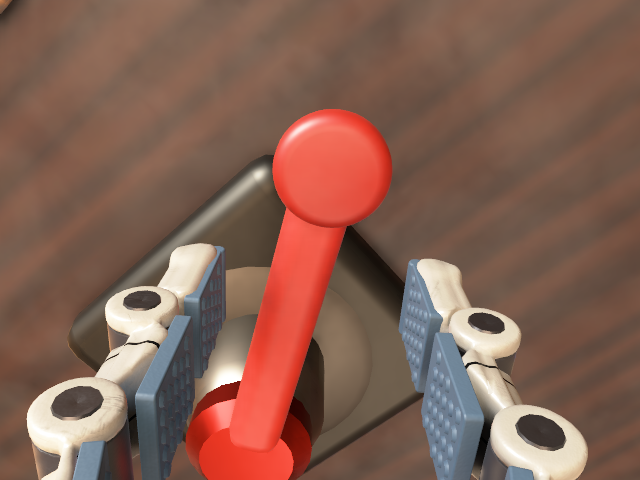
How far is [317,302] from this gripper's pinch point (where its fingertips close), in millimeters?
22

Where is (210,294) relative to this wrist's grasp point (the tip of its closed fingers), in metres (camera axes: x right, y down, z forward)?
(-0.025, -0.007, -0.003)

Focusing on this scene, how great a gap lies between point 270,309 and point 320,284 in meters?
0.016

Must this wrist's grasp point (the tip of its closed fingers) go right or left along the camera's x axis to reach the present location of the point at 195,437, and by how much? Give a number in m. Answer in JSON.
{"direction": "left", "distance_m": 0.040}

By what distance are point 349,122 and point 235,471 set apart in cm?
12.7

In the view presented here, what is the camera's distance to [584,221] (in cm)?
22.9

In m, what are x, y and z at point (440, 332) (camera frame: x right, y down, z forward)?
(0.025, 0.019, 0.119)

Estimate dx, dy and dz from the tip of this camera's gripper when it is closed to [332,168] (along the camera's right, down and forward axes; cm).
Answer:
(0.5, -3.8, -0.1)

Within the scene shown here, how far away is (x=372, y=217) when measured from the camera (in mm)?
230

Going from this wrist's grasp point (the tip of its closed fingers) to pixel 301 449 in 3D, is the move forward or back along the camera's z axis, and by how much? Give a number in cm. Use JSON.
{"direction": "forward", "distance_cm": 5.4}

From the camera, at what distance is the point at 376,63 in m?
0.205

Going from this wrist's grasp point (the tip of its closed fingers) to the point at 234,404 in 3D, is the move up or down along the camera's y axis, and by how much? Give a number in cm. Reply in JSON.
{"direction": "down", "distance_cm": 3.4}

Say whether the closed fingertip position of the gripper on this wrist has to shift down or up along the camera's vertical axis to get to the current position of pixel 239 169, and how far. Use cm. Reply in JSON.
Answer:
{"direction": "up", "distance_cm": 4.8}

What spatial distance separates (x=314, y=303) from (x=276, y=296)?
11 mm

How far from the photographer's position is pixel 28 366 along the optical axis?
26.4 cm

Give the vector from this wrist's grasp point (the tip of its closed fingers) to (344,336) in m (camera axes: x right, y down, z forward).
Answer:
(0.012, 0.019, 0.093)

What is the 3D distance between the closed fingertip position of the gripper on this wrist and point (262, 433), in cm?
5.9

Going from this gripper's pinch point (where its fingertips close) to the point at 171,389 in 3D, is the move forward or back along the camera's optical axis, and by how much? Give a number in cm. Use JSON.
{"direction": "back", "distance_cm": 3.6}

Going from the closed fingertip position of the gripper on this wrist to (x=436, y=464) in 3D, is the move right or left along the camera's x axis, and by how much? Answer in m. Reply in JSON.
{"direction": "right", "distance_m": 0.024}

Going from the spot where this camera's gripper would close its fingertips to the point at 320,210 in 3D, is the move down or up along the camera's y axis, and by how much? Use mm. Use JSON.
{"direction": "up", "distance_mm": 28}
